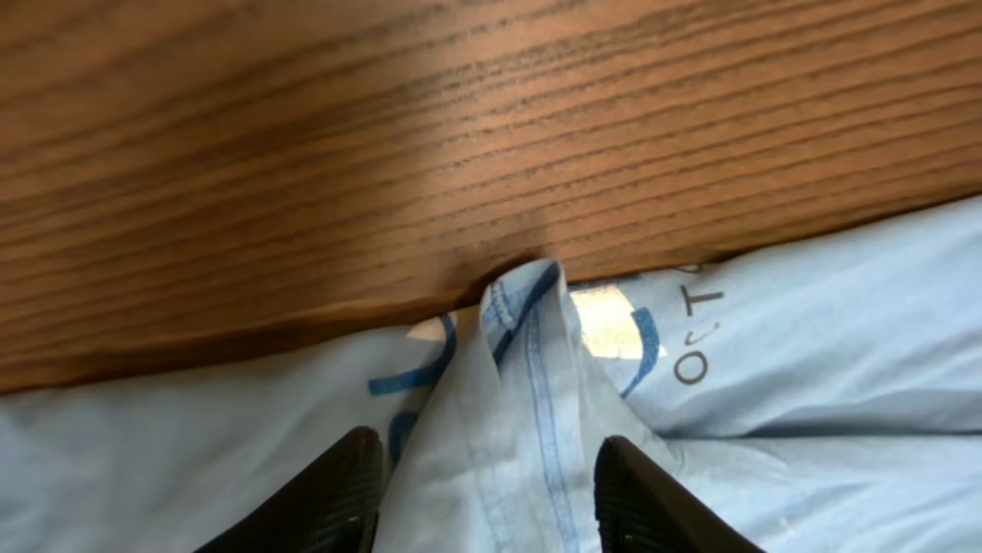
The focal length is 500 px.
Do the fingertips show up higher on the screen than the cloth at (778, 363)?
No.
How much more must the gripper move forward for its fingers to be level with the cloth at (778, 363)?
96mm.
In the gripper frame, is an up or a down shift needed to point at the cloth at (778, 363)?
Down.
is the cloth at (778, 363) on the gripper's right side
Yes.
